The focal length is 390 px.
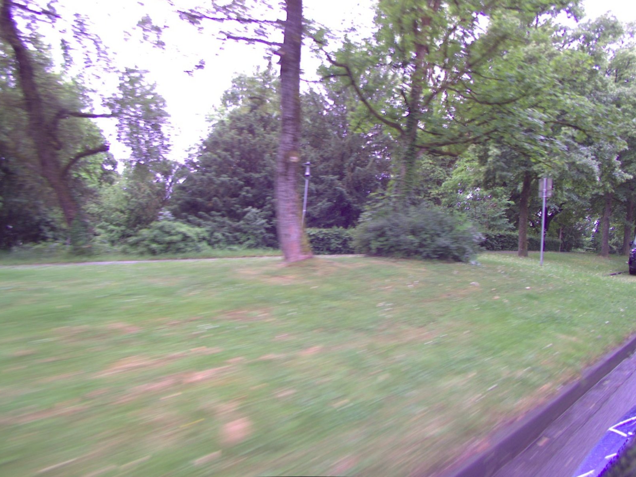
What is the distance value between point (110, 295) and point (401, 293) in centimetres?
439

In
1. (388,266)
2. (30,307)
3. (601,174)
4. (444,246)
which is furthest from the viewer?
(601,174)

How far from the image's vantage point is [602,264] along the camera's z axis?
713 inches

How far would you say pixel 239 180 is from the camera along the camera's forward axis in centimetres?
2166

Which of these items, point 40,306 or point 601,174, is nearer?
point 40,306

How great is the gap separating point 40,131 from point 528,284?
1601cm

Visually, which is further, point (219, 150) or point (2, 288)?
point (219, 150)

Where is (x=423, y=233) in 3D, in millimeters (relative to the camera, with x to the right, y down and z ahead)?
(2550, -118, 9676)

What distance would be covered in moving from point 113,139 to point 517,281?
13900 millimetres

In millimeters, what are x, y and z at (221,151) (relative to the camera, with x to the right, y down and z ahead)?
(-4857, -4218, 19723)

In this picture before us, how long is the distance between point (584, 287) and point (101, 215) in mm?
33464

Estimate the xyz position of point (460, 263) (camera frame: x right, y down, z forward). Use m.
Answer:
(3.37, 0.58, 9.50)

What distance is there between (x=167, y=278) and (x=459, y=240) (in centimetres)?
685

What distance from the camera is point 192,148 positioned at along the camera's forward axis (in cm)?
2306

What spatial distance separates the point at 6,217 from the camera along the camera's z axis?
21.2 metres

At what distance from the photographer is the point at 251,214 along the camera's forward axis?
18.3 metres

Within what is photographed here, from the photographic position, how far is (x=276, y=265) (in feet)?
26.3

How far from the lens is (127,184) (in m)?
29.8

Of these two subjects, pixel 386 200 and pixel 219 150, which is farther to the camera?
pixel 219 150

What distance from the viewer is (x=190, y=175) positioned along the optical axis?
1957 centimetres

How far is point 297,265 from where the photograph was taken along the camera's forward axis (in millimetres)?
7900

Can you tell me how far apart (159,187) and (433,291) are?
83.2ft

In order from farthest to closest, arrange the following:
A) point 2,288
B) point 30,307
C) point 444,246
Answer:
point 444,246 > point 2,288 > point 30,307
